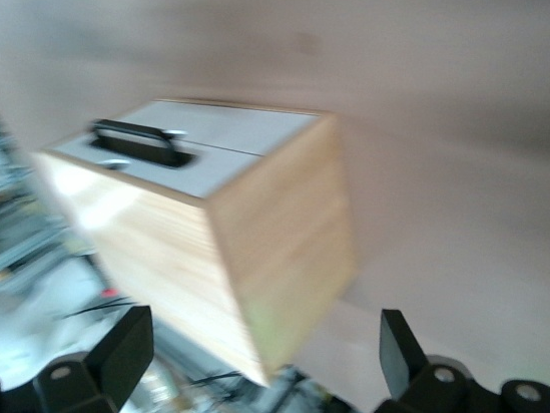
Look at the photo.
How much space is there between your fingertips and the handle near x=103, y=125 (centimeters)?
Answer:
Estimated at 39.0 centimetres.
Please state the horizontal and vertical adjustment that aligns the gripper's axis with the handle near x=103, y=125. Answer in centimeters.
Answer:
It's 21.7 centimetres to the left and 8.3 centimetres up.
